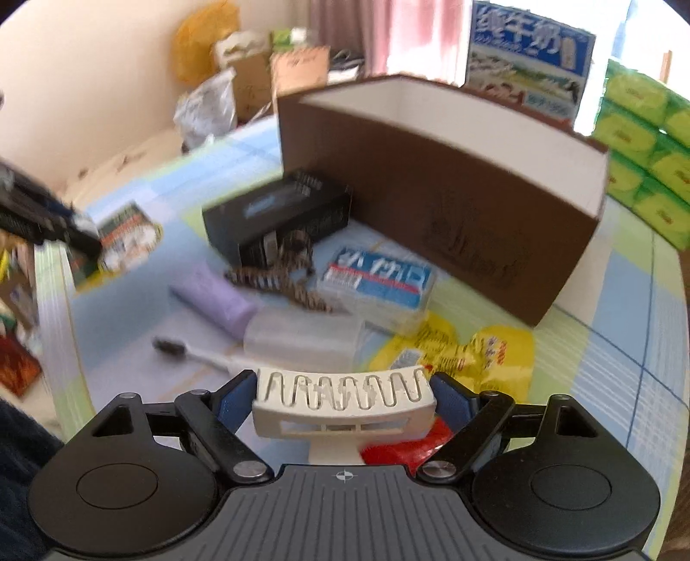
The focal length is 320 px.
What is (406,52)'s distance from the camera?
1.208 m

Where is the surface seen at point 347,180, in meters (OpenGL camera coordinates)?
(0.003, 0.114, -0.303)

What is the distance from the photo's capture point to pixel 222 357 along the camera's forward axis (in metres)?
0.218

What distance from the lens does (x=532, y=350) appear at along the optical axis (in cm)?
18.7

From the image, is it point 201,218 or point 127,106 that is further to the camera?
point 127,106

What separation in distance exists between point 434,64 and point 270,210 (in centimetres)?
144.8

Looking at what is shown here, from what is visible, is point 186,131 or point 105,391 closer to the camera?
point 105,391

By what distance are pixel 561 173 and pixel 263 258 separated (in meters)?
0.383

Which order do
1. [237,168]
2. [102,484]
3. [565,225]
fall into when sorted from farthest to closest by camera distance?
[237,168] > [565,225] > [102,484]

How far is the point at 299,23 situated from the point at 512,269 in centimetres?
204.3

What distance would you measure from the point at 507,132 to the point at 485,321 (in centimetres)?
28.8

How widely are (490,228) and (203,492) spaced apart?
236mm

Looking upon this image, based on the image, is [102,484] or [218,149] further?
[218,149]

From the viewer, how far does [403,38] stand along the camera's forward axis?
1.151 meters

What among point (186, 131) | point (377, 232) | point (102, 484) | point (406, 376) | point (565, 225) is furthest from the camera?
point (186, 131)

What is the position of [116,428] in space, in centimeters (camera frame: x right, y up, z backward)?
(-6.2, -3.6, -6.6)

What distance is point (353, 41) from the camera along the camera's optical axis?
1319 mm

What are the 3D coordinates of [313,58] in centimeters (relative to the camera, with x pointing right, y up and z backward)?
(-13.4, 100.1, -108.7)

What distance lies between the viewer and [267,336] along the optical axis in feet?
0.680

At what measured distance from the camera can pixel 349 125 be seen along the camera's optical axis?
25.9cm

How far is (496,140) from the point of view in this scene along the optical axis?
378 mm

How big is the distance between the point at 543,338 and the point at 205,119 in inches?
49.60

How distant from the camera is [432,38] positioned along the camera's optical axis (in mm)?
1092
